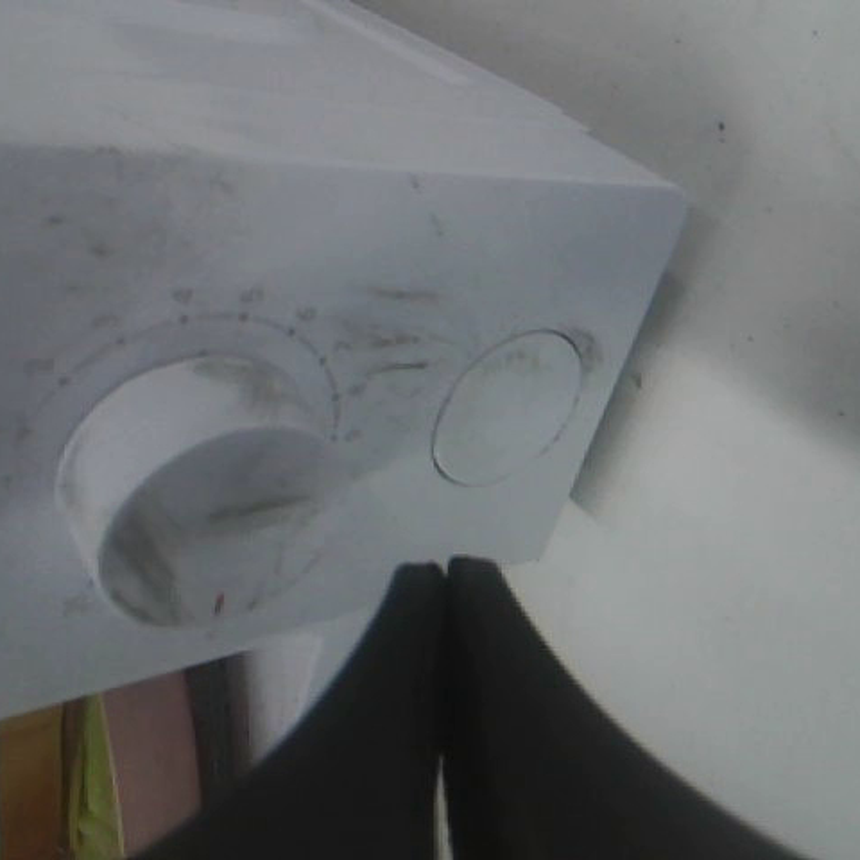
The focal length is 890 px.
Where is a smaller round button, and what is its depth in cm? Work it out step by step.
Position in the image: (511, 404)
Endpoints: (438, 467), (576, 352)
Span in pixels = √((576 − 438)² + (467 − 352)²) = 180 px
True span ≈ 3.4 cm
Depth = focal length × true span / span in pixels = 890 × 3.4 / 180 = 16.8 cm
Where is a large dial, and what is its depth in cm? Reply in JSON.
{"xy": [197, 486], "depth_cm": 11.4}
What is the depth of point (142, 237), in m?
0.109
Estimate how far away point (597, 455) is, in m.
0.216
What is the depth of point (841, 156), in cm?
16.2
